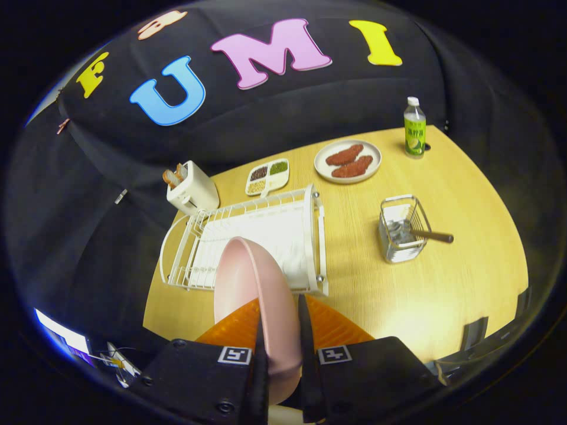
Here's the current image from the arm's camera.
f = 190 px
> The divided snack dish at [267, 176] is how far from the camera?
630 mm
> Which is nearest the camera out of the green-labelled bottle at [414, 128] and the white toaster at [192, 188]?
the green-labelled bottle
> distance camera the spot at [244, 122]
655 mm
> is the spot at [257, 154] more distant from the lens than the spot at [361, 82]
yes
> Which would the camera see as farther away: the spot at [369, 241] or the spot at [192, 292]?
the spot at [192, 292]
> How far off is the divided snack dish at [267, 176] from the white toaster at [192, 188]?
248 mm
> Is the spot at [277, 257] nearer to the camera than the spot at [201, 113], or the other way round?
the spot at [277, 257]
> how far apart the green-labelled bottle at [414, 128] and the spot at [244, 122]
577 mm
